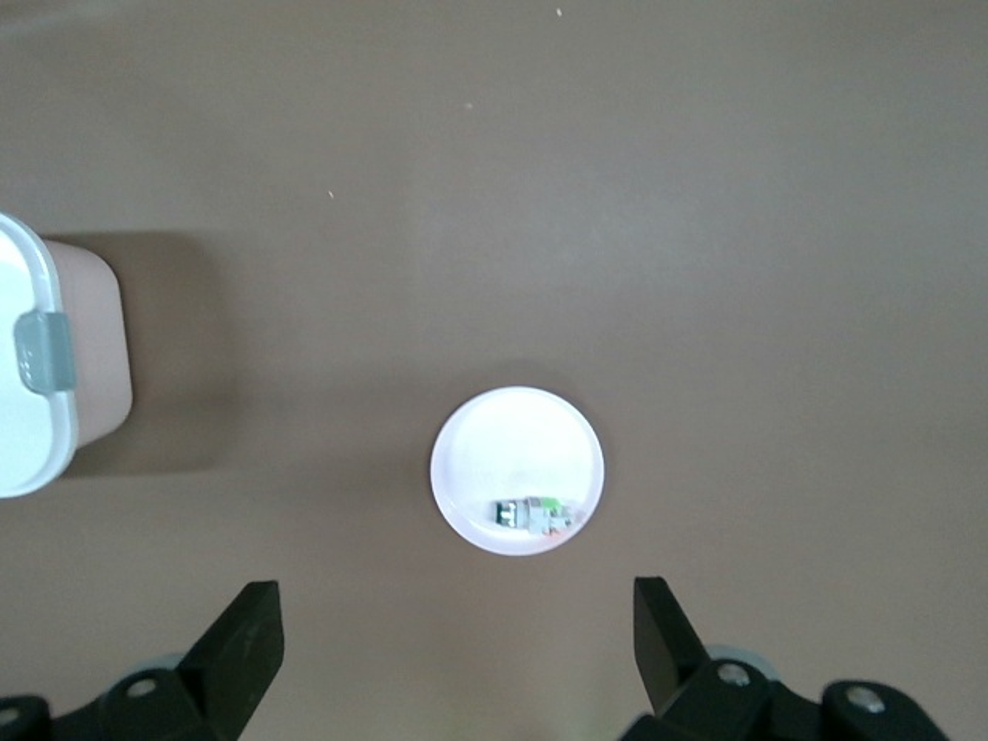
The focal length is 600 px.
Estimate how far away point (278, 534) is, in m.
0.660
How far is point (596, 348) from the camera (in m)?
0.639
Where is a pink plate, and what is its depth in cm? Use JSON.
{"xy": [510, 440], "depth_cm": 64.6}
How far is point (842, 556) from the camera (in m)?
0.672
